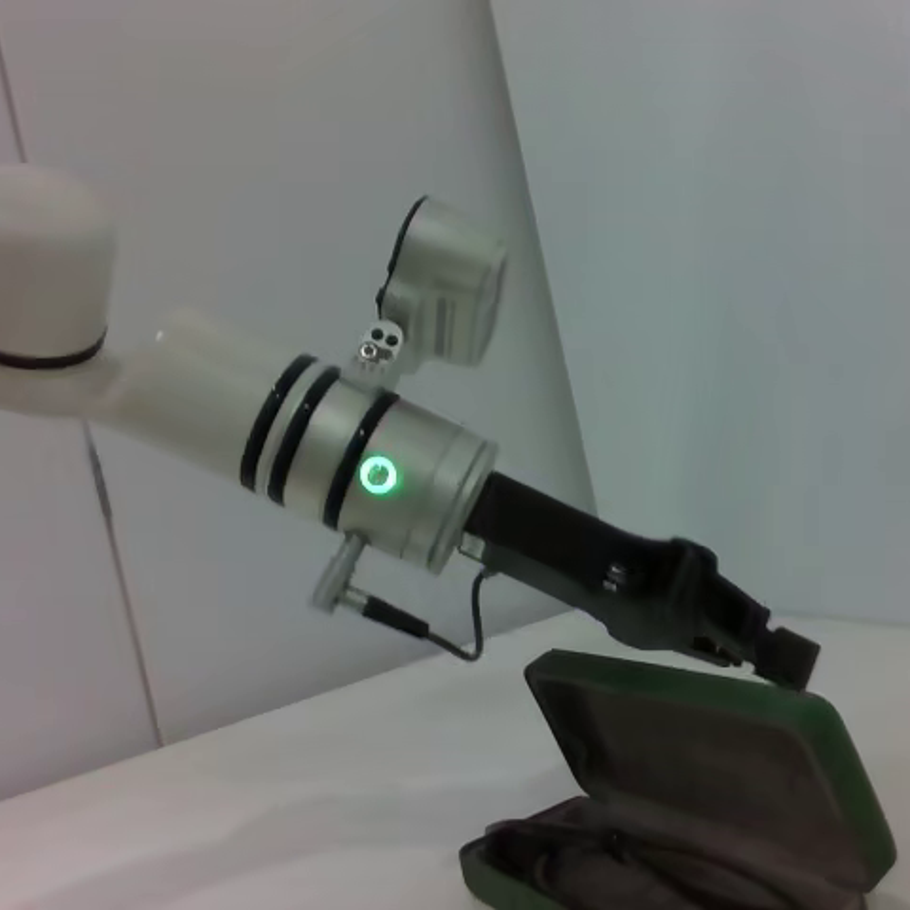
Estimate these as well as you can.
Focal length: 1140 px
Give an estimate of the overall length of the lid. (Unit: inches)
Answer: 5.6 inches
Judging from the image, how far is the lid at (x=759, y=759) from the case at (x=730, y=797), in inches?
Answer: 1.2 inches
